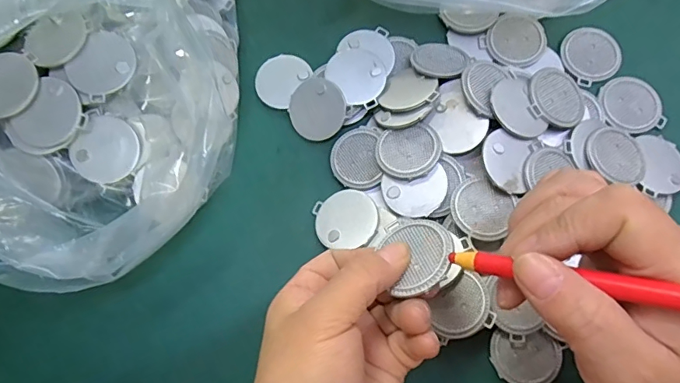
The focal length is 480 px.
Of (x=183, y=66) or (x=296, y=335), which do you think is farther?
(x=183, y=66)

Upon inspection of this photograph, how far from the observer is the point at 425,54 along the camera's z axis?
32.9cm

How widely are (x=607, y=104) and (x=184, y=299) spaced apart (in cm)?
30.9

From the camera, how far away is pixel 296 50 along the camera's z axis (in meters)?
0.348

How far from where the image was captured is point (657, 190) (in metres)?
0.303

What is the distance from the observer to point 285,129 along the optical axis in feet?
1.089

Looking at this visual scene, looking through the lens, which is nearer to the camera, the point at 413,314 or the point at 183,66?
the point at 413,314

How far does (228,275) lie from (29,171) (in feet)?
0.443

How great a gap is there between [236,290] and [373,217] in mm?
100

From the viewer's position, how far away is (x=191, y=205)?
30.5cm

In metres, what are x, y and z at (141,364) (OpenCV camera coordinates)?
(-0.123, 0.108, 0.298)

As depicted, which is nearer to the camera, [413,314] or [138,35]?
[413,314]

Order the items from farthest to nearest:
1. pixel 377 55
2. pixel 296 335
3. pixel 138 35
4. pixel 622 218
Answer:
pixel 377 55 → pixel 138 35 → pixel 296 335 → pixel 622 218

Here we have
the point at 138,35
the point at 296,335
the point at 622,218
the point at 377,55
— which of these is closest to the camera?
the point at 622,218

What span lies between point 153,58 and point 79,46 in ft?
0.145

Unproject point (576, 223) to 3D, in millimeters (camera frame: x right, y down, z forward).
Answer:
(85, 12, 171)

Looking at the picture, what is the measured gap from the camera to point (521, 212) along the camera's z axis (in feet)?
0.683

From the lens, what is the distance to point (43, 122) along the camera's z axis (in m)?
0.280

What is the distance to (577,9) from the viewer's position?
295mm

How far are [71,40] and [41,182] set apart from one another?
0.288 ft

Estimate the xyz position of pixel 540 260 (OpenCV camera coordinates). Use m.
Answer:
(0.073, 0.025, 0.174)

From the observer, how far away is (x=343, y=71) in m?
0.323

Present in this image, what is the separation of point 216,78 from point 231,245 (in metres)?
0.111
